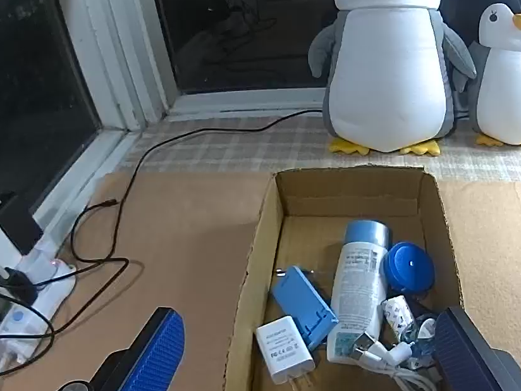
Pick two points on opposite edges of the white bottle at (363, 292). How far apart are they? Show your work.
True size ≈ 4.5 cm
Opposite edges: (332, 288), (386, 295)
Size in pixels = sqrt((386 - 332)^2 + (295 - 288)^2) = 54 px
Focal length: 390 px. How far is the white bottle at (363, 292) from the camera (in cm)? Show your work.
Distance from the camera = focal length * true size / size in pixels = 390 * 4.5 / 54 = 32.5 cm
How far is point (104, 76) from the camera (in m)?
0.524
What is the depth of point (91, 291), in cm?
37.5
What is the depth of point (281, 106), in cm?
61.8
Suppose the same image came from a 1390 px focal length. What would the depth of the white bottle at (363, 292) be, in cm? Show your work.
Distance from the camera = focal length * true size / size in pixels = 1390 * 4.5 / 54 = 115.8 cm
